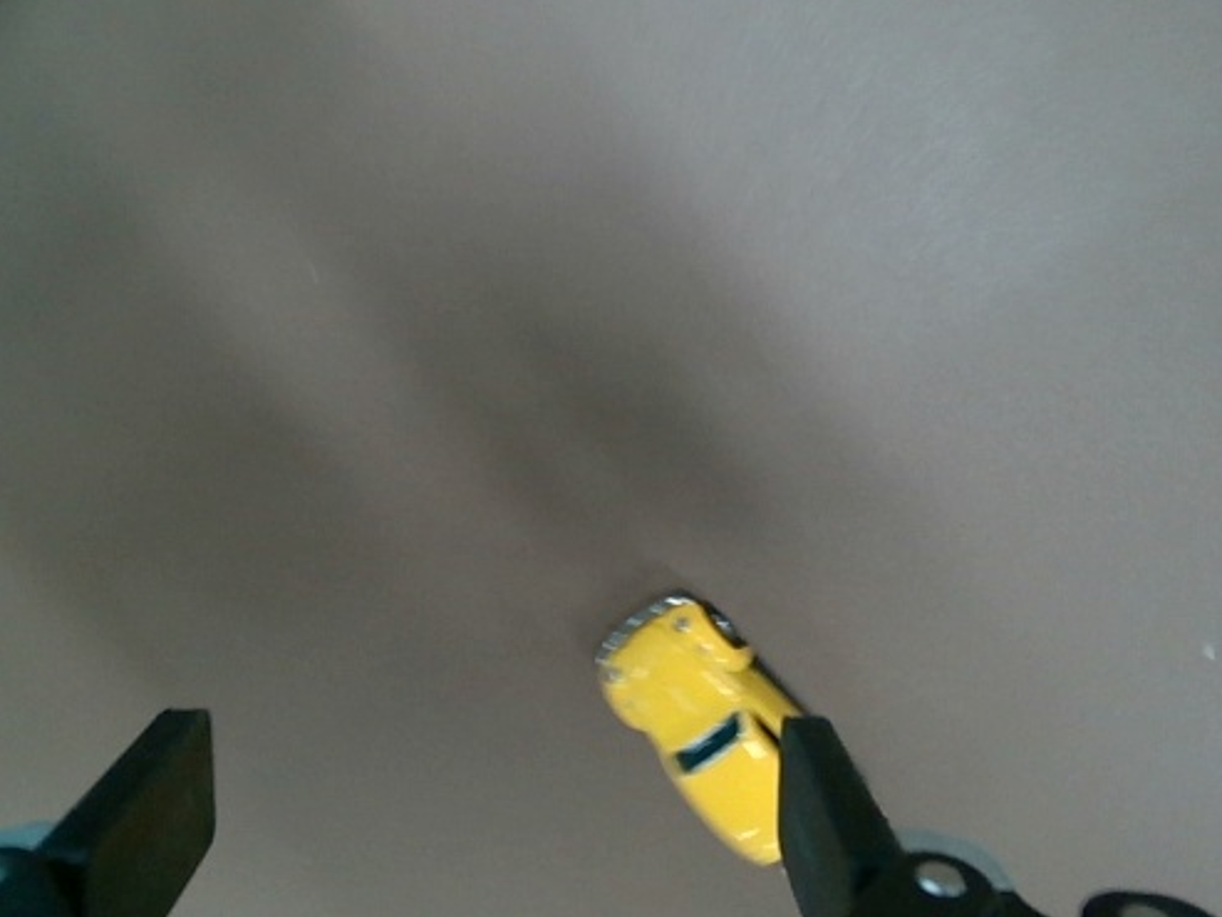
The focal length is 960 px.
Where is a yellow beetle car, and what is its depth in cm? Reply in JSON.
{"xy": [682, 677], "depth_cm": 31.7}
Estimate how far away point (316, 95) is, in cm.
32.0
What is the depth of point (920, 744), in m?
0.329
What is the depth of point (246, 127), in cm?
32.6
